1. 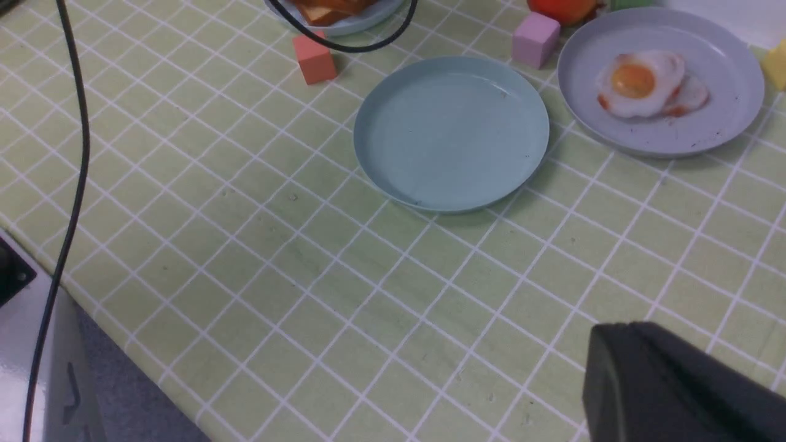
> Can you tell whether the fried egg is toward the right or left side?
right
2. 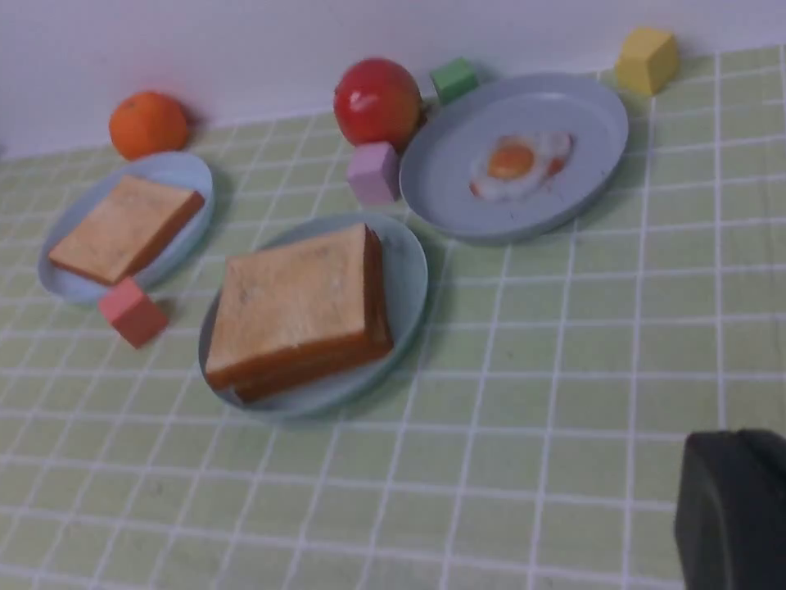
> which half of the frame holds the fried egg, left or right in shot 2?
right
